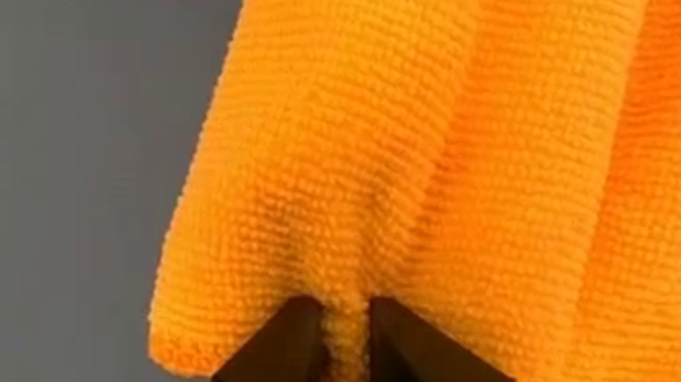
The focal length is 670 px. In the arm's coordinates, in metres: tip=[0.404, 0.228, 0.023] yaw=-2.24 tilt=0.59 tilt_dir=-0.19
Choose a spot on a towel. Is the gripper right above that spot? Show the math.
Towel: at (338, 278)
Where the gripper would land: (357, 328)
Gap right in the image ≈ 0.001 m
Gap up in the image ≈ 0.008 m
Image right, in the arm's axes = (cos(yaw), sin(yaw)) = (cos(-2.24), sin(-2.24)) = (-0.620, -0.784)
Image up, in the arm's axes = (-sin(yaw), cos(yaw)) = (0.784, -0.620)
Move = gap right * image right + gap up * image up = 0.001 * (-0.620, -0.784) + 0.008 * (0.784, -0.620) = (0.006, -0.006) m
Target = tip + move = (0.404, 0.228) + (0.006, -0.006) = (0.410, 0.222) m
Distance to move = sqrt(0.006^2 + (-0.006)^2) = 0.008 m
Lined up (within 0.02 m)? 0.008 < 0.02, so yes
